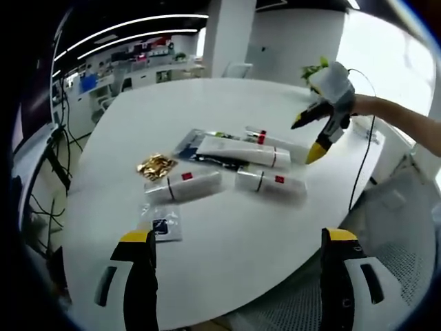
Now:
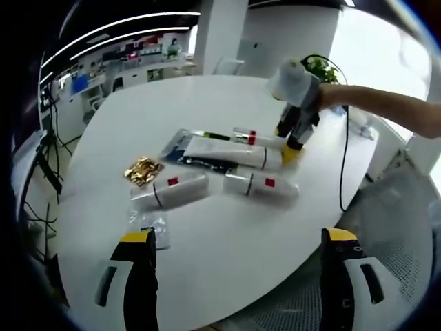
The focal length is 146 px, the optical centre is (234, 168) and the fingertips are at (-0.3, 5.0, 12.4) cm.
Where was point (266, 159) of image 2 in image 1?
[276, 158]
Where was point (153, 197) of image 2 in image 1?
[167, 190]
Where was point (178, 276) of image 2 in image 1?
[184, 269]
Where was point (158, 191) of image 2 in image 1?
[172, 185]
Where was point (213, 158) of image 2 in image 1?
[224, 157]
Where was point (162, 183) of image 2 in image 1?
[176, 177]
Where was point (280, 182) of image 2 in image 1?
[289, 180]
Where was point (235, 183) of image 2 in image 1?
[246, 180]
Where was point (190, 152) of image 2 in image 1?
[203, 150]
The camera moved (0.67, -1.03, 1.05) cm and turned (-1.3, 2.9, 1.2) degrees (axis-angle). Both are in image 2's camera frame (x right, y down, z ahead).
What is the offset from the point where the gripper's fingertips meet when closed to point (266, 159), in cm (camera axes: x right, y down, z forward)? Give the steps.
Same point in image 1: (276, 158)
Lens distortion: small
Without the rotation = (276, 158) rotated by (1.3, -2.9, -1.2) degrees = (268, 154)
Parallax in y = 154 - 159 = -5 px, too small to triangulate
Estimated depth ≈ 26.4 cm
Right of the camera = (x - centre x) · depth / focal length = (266 - 234) · 26.4 / 146 = 5.8 cm
Down from the camera = (y - centre y) · depth / focal length = (159 - 168) · 26.4 / 146 = -1.6 cm
From the fingertips = (right, down, depth) - fingertips = (5.8, -1.6, 26.4) - (-0.3, 5.0, 12.4) = (6.1, -6.6, 14.0) cm
Is that point where the fingertips would close? no
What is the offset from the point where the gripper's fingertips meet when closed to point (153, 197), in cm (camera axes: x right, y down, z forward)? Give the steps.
Same point in image 1: (167, 190)
Lens distortion: too large to triangulate
Estimated depth ≈ 18.0 cm
Right of the camera ≈ -11.5 cm
Down from the camera ≈ 4.1 cm
From the fingertips = (right, down, depth) - fingertips = (-11.5, 4.1, 18.0) - (-0.3, 5.0, 12.4) = (-11.2, -0.9, 5.6) cm
Is that point where the fingertips would close? no
